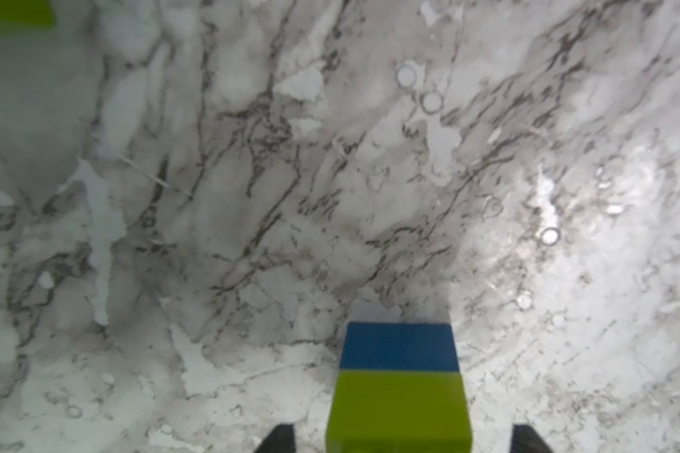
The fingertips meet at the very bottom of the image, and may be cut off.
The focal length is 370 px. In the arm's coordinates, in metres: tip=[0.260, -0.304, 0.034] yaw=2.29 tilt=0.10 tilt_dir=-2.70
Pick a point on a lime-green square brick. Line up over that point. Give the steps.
Lime-green square brick: pixel (401, 432)
Where the gripper would land: (396, 443)
Offset right in the image ~ 0.000 m
Offset up in the image ~ 0.017 m
Image right, in the arm's axes = (cos(yaw), sin(yaw)) = (cos(2.29), sin(2.29)) = (-0.659, 0.752)
Image up, in the arm's axes = (-sin(yaw), cos(yaw)) = (-0.752, -0.659)
Move = offset right * image right + offset up * image up = 0.000 * (-0.659, 0.752) + 0.017 * (-0.752, -0.659) = (-0.013, -0.011) m
Target = tip + move = (0.260, -0.304) + (-0.013, -0.011) = (0.247, -0.315) m
Length of the move = sqrt((-0.013)**2 + (-0.011)**2) = 0.017 m
Lined up already (within 0.02 m)? 0.017 < 0.02, so yes
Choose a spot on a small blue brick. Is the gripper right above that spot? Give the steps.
Small blue brick: pixel (382, 346)
Where the gripper would land: (396, 443)
Offset right in the image ~ -0.003 m
Offset up in the image ~ 0.017 m
Image right, in the arm's axes = (cos(yaw), sin(yaw)) = (cos(2.29), sin(2.29)) = (-0.659, 0.752)
Image up, in the arm's axes = (-sin(yaw), cos(yaw)) = (-0.752, -0.659)
Move = offset right * image right + offset up * image up = -0.003 * (-0.659, 0.752) + 0.017 * (-0.752, -0.659) = (-0.011, -0.013) m
Target = tip + move = (0.260, -0.304) + (-0.011, -0.013) = (0.249, -0.317) m
Length of the move = sqrt((-0.011)**2 + (-0.013)**2) = 0.017 m
Lined up (within 0.02 m)? 0.017 < 0.02, so yes
